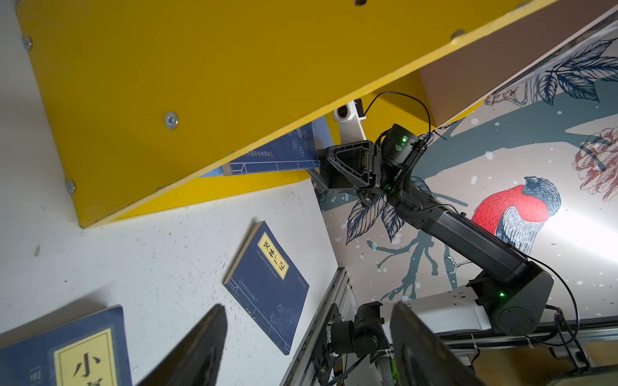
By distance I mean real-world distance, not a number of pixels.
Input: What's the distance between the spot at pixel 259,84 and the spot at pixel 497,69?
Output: 26.8 centimetres
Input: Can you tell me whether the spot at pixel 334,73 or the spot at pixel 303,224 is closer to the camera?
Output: the spot at pixel 334,73
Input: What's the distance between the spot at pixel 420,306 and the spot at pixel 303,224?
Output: 32.8 centimetres
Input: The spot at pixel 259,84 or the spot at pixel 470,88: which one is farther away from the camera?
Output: the spot at pixel 470,88
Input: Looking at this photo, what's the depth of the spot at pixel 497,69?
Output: 23.5 centimetres
